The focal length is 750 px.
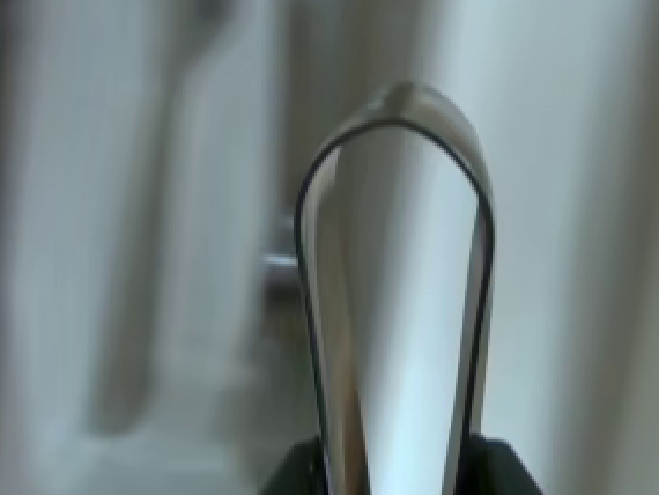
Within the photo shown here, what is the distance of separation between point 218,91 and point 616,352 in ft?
0.513

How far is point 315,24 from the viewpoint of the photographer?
237mm

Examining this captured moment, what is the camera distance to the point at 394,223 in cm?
24.5

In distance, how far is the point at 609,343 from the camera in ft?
0.803

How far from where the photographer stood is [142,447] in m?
0.262

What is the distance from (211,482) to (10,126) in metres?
0.134

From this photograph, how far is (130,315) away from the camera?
25.5 cm

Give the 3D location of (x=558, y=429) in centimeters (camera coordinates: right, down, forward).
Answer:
(7.8, 6.2, 25.1)

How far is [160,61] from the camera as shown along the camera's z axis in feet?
0.794

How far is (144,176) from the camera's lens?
248mm

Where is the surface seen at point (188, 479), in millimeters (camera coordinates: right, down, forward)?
(-47, 78, 264)

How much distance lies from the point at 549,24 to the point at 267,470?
0.175 m

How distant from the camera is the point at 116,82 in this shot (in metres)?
0.242

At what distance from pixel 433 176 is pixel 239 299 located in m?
0.075

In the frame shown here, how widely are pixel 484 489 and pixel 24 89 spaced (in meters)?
0.201

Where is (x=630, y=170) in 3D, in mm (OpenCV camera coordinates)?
(99, -25, 236)

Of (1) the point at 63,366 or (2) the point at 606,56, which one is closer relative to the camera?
(2) the point at 606,56

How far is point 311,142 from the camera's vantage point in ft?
0.794

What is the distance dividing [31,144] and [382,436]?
0.144 m
